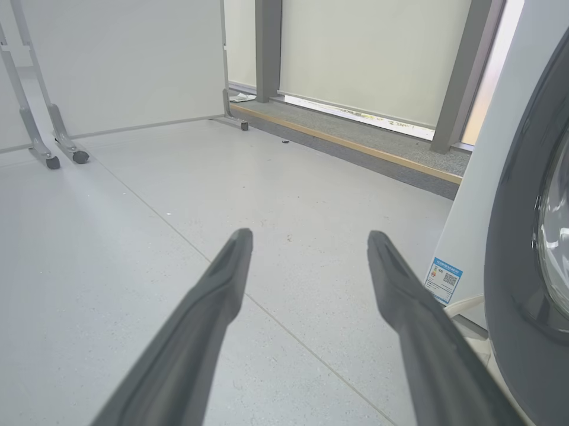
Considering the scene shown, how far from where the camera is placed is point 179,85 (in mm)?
1675

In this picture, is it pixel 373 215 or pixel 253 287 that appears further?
pixel 373 215

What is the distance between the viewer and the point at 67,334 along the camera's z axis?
65.2 centimetres

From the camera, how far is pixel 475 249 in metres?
0.572

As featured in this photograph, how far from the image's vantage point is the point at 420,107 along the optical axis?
143.7 centimetres

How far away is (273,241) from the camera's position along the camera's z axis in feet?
3.114

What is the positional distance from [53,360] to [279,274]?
49.7cm

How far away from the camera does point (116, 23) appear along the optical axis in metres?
1.370

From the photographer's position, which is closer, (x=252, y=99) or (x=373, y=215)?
(x=373, y=215)

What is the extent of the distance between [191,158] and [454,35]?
4.449 ft

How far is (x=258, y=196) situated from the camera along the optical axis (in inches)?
47.24

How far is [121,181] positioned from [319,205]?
2.665ft

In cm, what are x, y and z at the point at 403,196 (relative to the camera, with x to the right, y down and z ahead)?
(51.8, -7.1, 123.5)

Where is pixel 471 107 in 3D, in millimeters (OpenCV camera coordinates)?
(866, -493, 1261)

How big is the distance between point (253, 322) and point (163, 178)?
85.4 centimetres

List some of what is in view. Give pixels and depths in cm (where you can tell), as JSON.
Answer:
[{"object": "raised window ledge", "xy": [355, 141]}, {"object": "blue-white sticker", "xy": [443, 280], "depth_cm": 65.9}]

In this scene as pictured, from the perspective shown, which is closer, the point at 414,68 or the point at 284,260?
the point at 284,260

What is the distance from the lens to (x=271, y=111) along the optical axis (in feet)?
6.413
